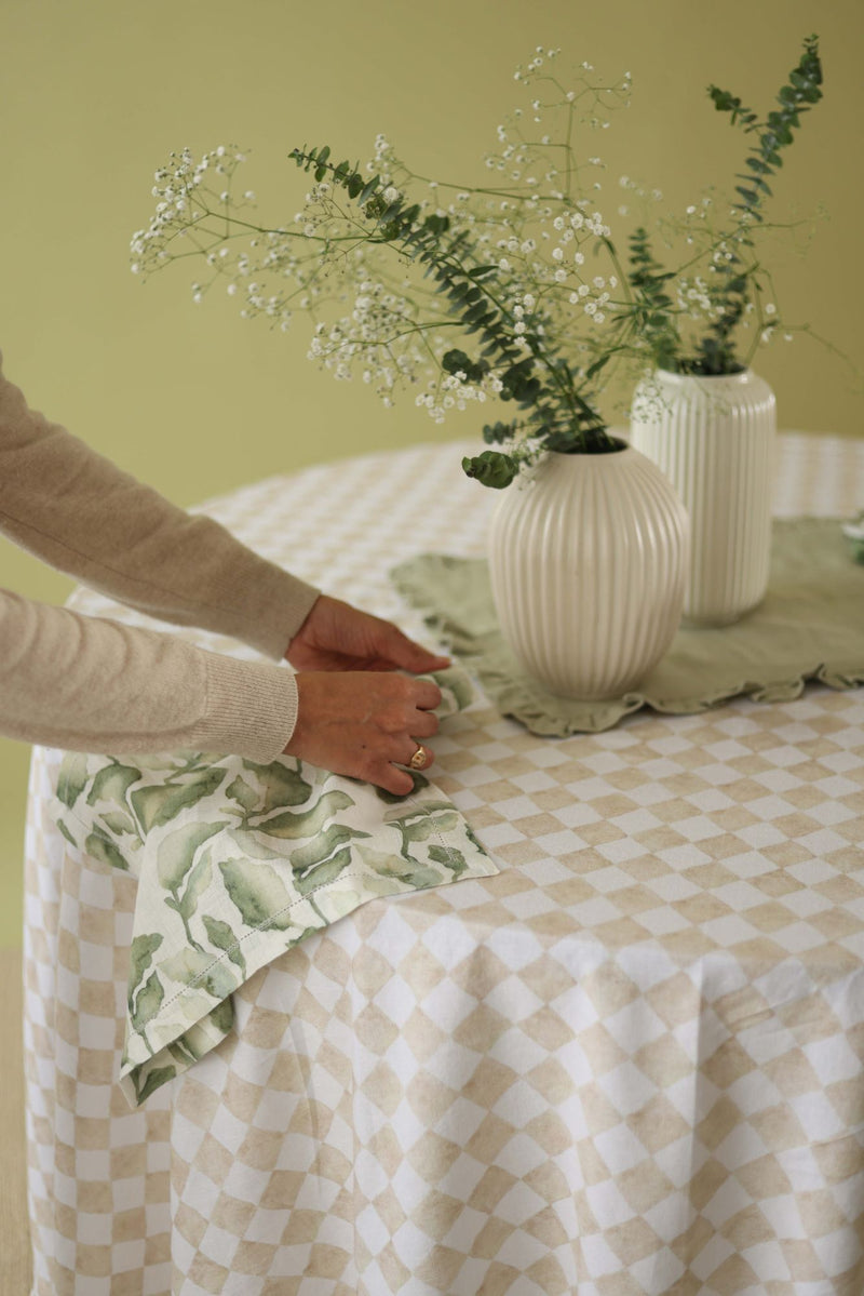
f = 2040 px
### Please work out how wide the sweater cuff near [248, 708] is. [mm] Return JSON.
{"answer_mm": 88}

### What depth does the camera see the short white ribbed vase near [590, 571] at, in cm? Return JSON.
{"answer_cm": 172.2}

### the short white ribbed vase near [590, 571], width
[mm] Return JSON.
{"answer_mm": 164}

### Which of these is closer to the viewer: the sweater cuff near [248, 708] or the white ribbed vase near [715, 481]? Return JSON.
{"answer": "sweater cuff"}

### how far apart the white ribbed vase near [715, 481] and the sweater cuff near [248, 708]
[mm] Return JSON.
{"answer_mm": 534}

